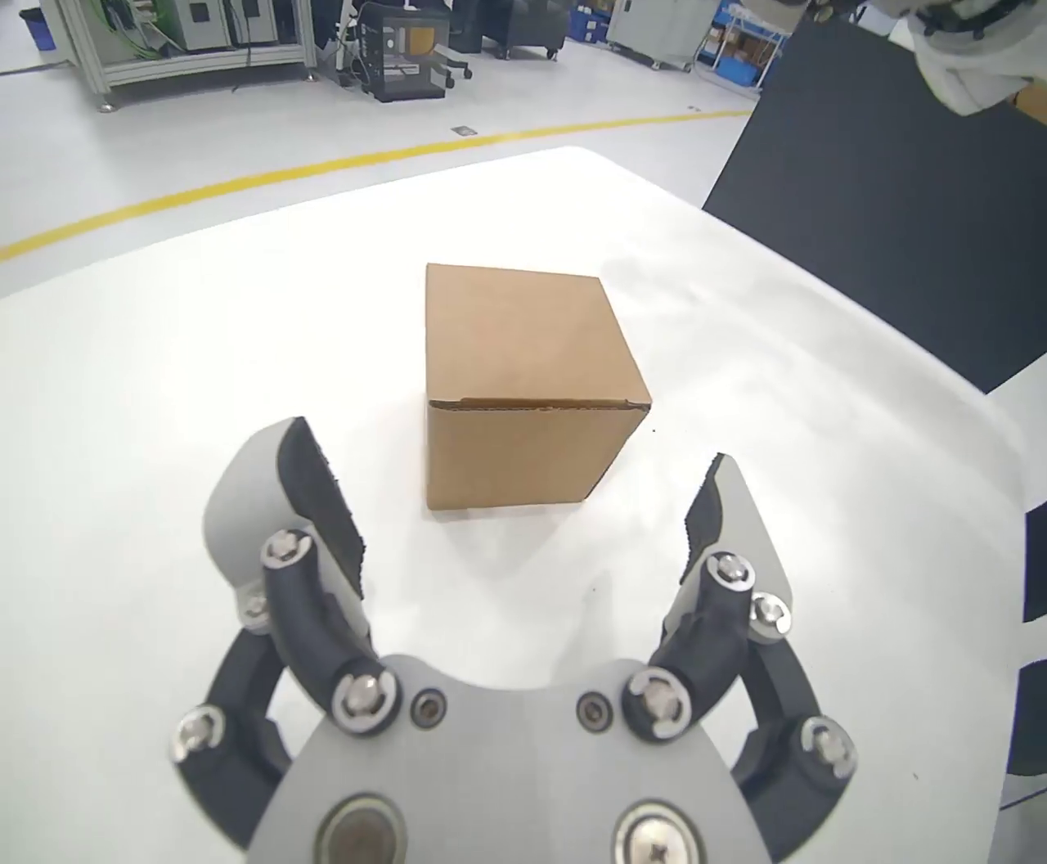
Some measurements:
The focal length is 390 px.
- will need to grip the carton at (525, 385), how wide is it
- 8.2 centimeters
